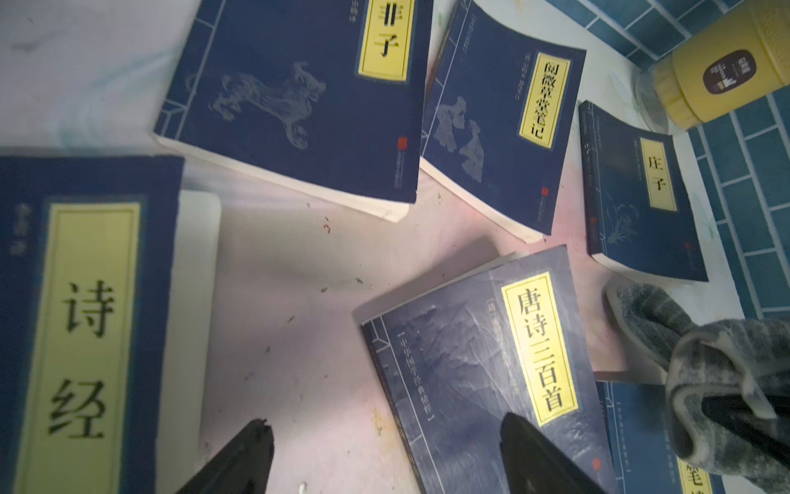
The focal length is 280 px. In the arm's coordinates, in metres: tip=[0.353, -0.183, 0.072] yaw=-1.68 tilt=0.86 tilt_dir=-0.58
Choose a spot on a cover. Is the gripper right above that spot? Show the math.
Cover: pixel (478, 352)
Spot straight below the gripper: (336, 396)
Offset right in the image ≈ 0.085 m
Offset up in the image ≈ 0.018 m
Image right, in the arm's axes = (cos(yaw), sin(yaw)) = (cos(-1.68), sin(-1.68)) = (-0.109, -0.994)
Image up, in the arm's axes = (-sin(yaw), cos(yaw)) = (0.994, -0.109)
Move = offset right * image right + offset up * image up = 0.085 * (-0.109, -0.994) + 0.018 * (0.994, -0.109) = (0.009, -0.086) m
Target = tip + move = (0.353, -0.183) + (0.009, -0.086) = (0.362, -0.269) m
Length of the move = sqrt(0.009^2 + (-0.086)^2) = 0.086 m
Lined up (within 0.02 m)? 0.086 >= 0.02, so no
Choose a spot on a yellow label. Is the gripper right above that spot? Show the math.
Yellow label: pixel (533, 316)
Spot straight below the gripper: (336, 396)
Offset right in the image ≈ 0.119 m
Offset up in the image ≈ 0.039 m
Image right, in the arm's axes = (cos(yaw), sin(yaw)) = (cos(-1.68), sin(-1.68)) = (-0.109, -0.994)
Image up, in the arm's axes = (-sin(yaw), cos(yaw)) = (0.994, -0.109)
Move = offset right * image right + offset up * image up = 0.119 * (-0.109, -0.994) + 0.039 * (0.994, -0.109) = (0.026, -0.123) m
Target = tip + move = (0.353, -0.183) + (0.026, -0.123) = (0.379, -0.306) m
Length of the move = sqrt(0.026^2 + (-0.123)^2) = 0.126 m
Lined up (within 0.02 m)? 0.126 >= 0.02, so no
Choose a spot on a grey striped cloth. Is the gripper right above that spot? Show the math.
Grey striped cloth: pixel (692, 355)
Spot straight below the gripper: (336, 396)
Offset right in the image ≈ 0.251 m
Offset up in the image ≈ 0.015 m
Image right, in the arm's axes = (cos(yaw), sin(yaw)) = (cos(-1.68), sin(-1.68)) = (-0.109, -0.994)
Image up, in the arm's axes = (-sin(yaw), cos(yaw)) = (0.994, -0.109)
Move = offset right * image right + offset up * image up = 0.251 * (-0.109, -0.994) + 0.015 * (0.994, -0.109) = (-0.012, -0.251) m
Target = tip + move = (0.353, -0.183) + (-0.012, -0.251) = (0.341, -0.434) m
Length of the move = sqrt((-0.012)^2 + (-0.251)^2) = 0.251 m
Lined up (within 0.02 m)? 0.251 >= 0.02, so no
